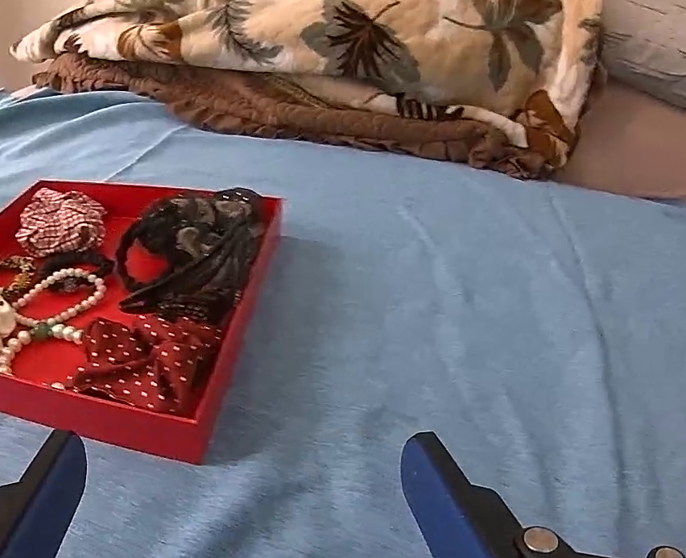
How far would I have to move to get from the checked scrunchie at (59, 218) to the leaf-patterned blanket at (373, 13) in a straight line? 16.6 inches
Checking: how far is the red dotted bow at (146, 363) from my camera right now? 8.9 inches
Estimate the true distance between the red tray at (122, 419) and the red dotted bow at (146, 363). 1.2 inches
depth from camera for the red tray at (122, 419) 8.4 inches
